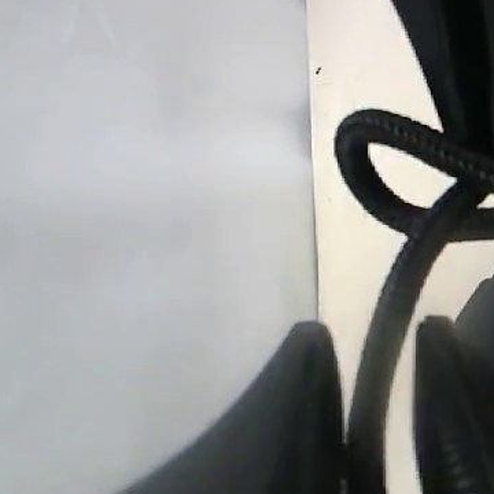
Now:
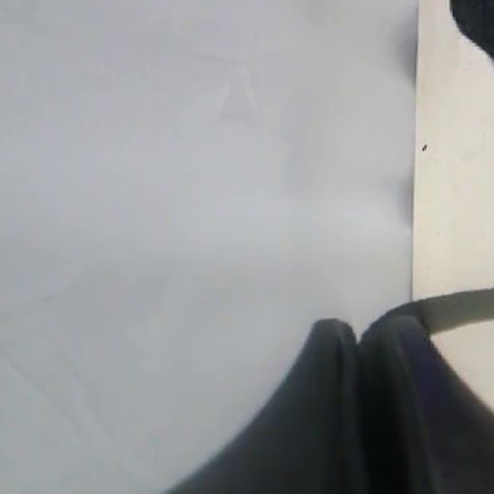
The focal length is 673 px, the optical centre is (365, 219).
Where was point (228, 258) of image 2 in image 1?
[94, 207]
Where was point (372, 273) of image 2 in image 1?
[270, 211]
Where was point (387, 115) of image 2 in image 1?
[276, 39]
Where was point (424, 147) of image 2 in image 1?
[318, 70]
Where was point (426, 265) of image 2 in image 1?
[327, 196]
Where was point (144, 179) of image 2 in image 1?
out of view
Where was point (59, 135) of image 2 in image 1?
out of view
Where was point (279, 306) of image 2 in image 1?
[161, 255]
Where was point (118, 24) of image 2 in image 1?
out of view
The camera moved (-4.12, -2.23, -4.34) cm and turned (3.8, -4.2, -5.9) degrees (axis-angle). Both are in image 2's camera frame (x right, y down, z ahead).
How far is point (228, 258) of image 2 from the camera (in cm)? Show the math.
In image 1: (94, 207)
Lens distortion: small
With the camera's turn undone = (94, 207) rotated by (-3.8, 4.2, 5.9) degrees = (150, 227)
Parallax in x = 150 − 228 = -78 px
Pixels from centre = 150 − 365 = -215 px
Depth = (focal length × move right − pixels from centre × move ahead) / parallax = (673 × (-4.12) − (-215) × (-4.34)) / (-78) = (-2772.76 − 933.1) / (-78) = -3705.86 / (-78) = 47.5 cm
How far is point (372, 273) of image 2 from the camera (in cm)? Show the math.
In image 1: (270, 211)
Lens distortion: small
With the camera's turn undone = (270, 211) rotated by (-3.8, 4.2, 5.9) degrees = (319, 248)
Parallax in x = 319 − 372 = -53 px
Pixels from centre = 319 − 365 = -46 px
Depth = (focal length × move right − pixels from centre × move ahead) / parallax = (673 × (-4.12) − (-46) × (-4.34)) / (-53) = (-2772.76 − 199.64) / (-53) = -2972.4 / (-53) = 56.1 cm
